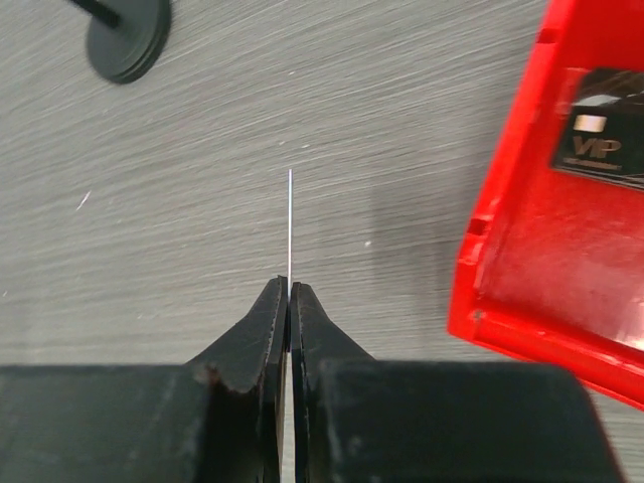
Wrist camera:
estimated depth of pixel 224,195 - 359mm
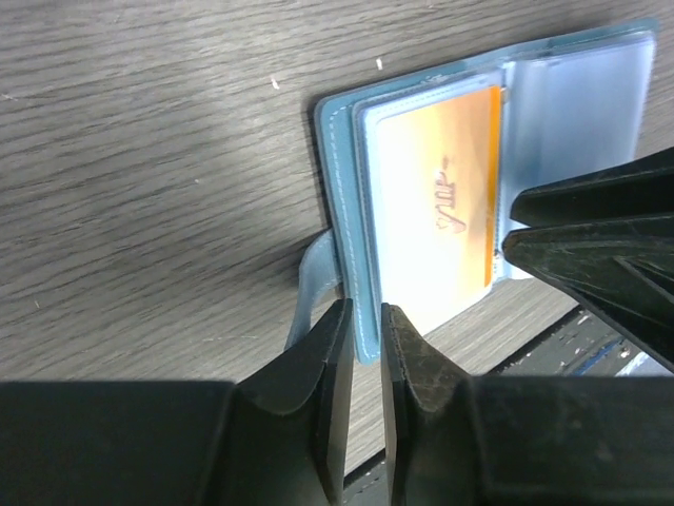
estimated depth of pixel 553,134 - 171mm
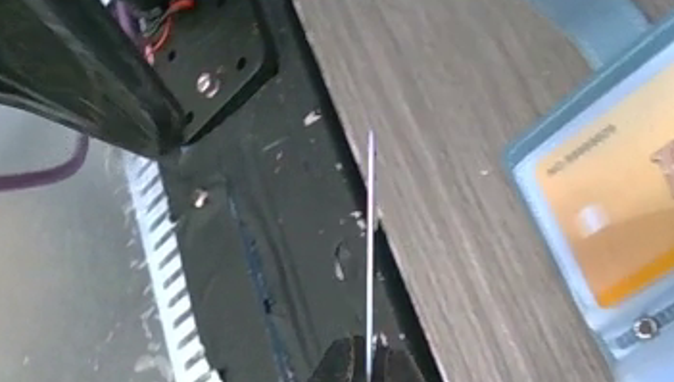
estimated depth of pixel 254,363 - 345mm
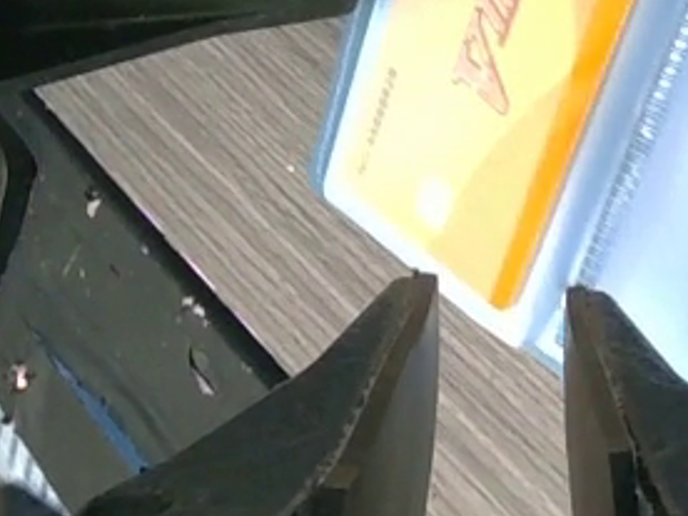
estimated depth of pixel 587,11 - 181mm
